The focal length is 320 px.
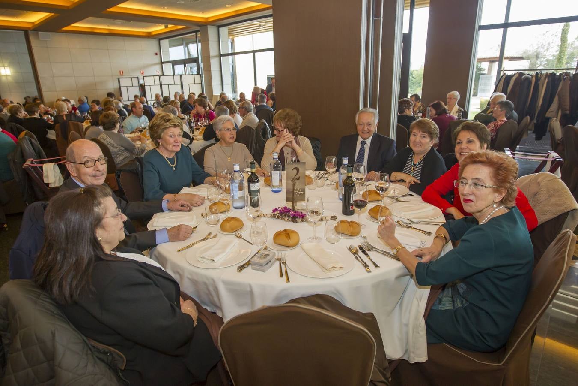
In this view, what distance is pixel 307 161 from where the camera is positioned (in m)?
3.46

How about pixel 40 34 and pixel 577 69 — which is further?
pixel 40 34

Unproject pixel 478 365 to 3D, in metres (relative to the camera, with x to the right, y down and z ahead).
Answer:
(0.83, 0.75, 1.42)

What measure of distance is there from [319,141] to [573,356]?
9.49 feet

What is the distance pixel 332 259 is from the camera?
156cm

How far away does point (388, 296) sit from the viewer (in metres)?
1.60

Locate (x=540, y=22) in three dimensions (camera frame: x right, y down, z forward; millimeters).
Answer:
(5427, -3669, 7000)

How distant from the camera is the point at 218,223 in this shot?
208cm

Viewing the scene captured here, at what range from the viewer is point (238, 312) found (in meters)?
1.58

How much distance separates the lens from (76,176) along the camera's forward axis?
219 cm

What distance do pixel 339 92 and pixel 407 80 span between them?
5243mm

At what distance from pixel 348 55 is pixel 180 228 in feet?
9.61

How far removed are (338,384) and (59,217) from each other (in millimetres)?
1096

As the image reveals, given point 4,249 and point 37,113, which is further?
point 37,113

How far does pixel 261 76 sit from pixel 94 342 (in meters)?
13.3

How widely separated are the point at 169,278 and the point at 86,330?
375 mm

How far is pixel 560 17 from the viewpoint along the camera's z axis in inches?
263

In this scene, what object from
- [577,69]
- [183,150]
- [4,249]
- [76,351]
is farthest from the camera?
[577,69]

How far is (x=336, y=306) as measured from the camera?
3.90 feet

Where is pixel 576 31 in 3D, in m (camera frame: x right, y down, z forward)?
(5.83, -3.27, 6.56)

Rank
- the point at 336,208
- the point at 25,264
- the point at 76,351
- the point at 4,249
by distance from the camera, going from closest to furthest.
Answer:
the point at 76,351 < the point at 25,264 < the point at 336,208 < the point at 4,249

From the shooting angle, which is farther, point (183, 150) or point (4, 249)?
point (4, 249)

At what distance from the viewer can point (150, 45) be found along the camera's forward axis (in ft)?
51.9
